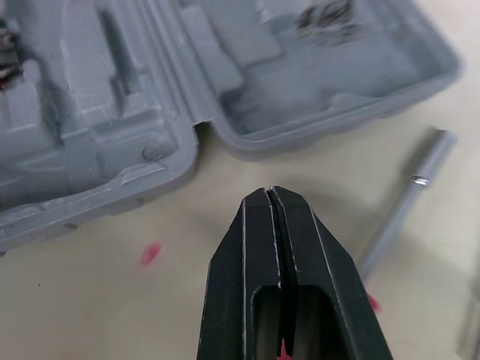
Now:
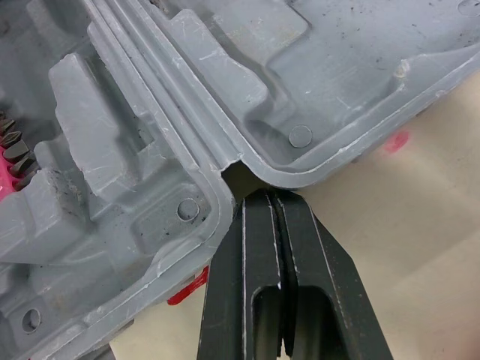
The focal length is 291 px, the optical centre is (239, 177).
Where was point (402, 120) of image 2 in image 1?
moved
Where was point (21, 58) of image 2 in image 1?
out of view
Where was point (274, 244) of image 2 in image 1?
on the gripper
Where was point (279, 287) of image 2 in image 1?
on the gripper
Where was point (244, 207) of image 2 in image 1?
on the gripper
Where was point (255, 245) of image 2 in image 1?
on the gripper
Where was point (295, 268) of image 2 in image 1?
on the gripper
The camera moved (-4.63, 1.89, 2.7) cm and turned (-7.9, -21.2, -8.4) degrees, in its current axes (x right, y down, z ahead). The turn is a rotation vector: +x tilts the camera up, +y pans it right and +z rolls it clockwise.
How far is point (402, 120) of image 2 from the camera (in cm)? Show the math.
Match in image 1: it moved, so can't triangulate
Estimated depth ≈ 8.0 cm
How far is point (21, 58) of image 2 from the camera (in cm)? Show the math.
Match in image 1: out of view, so can't triangulate
Estimated depth ≈ 14.4 cm
